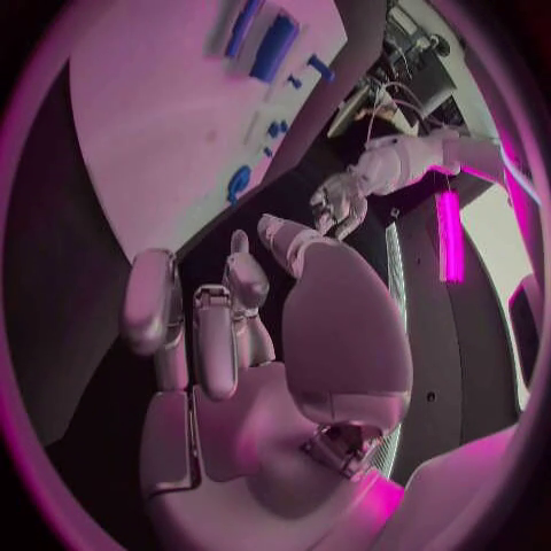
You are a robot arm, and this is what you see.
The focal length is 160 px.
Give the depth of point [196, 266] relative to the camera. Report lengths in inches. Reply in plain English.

The depth of point [196, 266] is 14.4 inches.

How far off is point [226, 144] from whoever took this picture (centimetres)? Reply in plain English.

The camera sees point [226, 144] at a depth of 18.4 centimetres.

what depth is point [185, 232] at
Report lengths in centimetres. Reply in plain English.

The distance from the camera to point [185, 232] is 25.9 centimetres.

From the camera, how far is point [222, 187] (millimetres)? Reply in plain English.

Point [222, 187] appears at a camera distance of 270 millimetres.

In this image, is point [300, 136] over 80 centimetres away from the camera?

no

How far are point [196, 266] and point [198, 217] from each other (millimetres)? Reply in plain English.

Point [198, 217] lies at a distance from point [196, 266] of about 131 millimetres.

